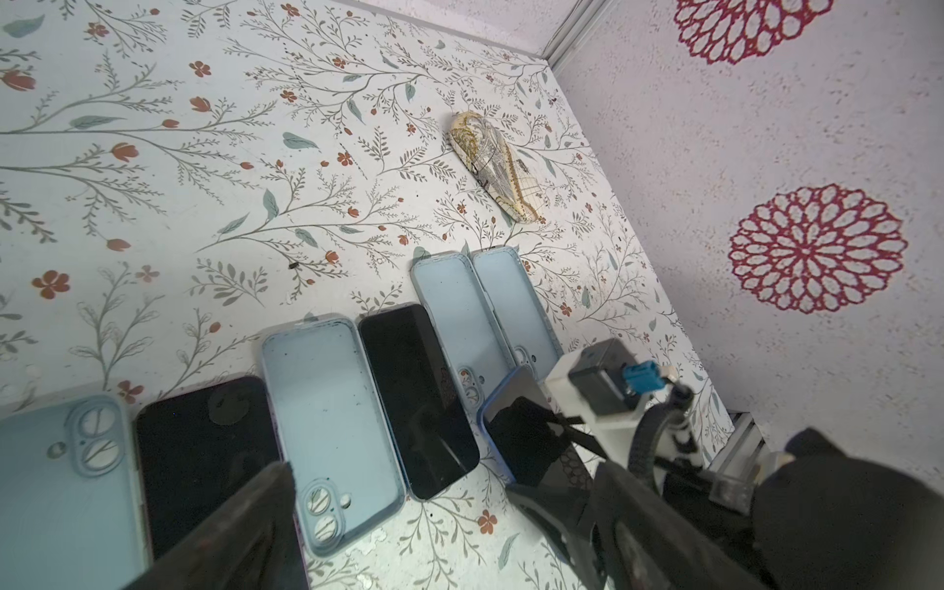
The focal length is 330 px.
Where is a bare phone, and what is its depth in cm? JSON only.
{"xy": [419, 398], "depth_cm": 28.2}
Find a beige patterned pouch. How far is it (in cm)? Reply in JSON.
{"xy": [492, 163], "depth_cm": 40.8}
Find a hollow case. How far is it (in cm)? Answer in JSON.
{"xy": [327, 408], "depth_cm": 25.1}
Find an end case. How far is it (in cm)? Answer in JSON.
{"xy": [61, 470], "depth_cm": 17.8}
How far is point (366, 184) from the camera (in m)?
0.344
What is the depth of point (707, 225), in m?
0.569
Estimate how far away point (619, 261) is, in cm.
51.7
